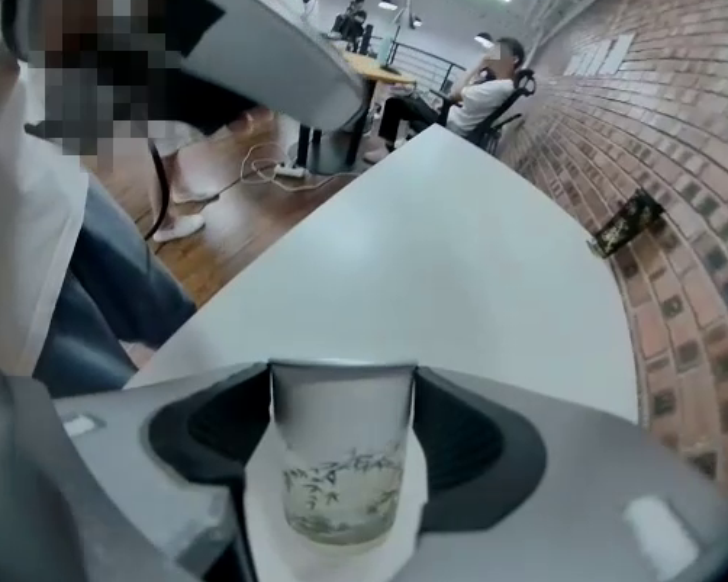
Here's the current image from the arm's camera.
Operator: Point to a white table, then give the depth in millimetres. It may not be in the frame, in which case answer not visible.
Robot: column 483, row 251, 272 mm
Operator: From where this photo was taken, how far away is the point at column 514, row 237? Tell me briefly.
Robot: Around 313 mm.
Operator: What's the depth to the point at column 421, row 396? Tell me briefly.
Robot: 88 mm.
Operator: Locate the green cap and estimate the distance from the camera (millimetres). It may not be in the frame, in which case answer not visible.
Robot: not visible
